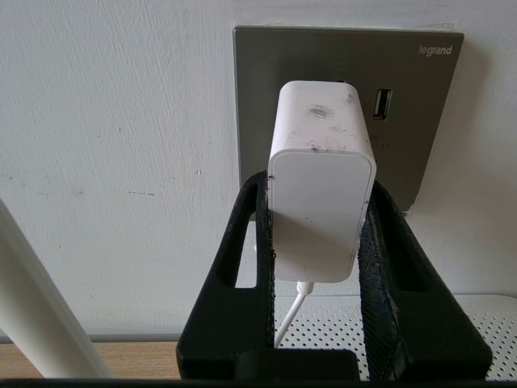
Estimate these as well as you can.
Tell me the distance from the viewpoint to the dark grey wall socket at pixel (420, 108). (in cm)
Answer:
14.9
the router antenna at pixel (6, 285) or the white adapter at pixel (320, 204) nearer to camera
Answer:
router antenna
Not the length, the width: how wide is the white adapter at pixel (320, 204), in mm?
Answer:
30
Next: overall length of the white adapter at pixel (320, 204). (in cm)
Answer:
7.5
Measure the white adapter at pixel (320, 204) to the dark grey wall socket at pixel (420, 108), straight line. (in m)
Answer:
0.076
